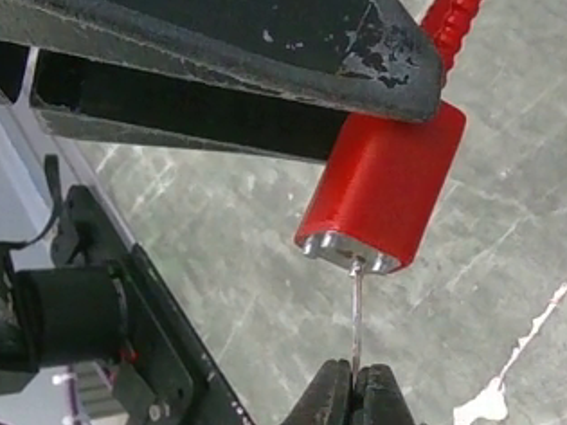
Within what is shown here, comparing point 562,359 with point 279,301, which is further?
point 279,301

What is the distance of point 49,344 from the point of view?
19.07 inches

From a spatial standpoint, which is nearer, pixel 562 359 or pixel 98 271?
pixel 562 359

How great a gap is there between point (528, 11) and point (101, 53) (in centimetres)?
21.1

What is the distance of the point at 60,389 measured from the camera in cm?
60.8

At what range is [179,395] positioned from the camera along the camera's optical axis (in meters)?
0.476

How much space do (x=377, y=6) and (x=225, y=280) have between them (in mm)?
328

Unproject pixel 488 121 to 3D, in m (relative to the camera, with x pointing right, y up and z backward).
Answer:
(0.083, 0.037, -0.311)

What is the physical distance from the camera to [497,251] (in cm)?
30.6

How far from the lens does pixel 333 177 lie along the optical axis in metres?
0.144

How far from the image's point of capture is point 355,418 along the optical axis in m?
0.110

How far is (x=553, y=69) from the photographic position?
0.944 ft

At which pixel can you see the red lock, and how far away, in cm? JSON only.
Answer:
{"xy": [386, 188], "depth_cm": 13.9}

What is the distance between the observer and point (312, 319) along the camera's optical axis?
0.394 m

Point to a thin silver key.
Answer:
[357, 316]

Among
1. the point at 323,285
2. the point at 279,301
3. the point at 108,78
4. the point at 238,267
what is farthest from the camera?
the point at 238,267

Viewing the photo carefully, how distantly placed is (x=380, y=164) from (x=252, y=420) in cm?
32.1

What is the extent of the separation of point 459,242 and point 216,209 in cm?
17.8

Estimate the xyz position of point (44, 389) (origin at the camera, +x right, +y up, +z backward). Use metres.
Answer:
(-0.184, -0.138, -0.625)
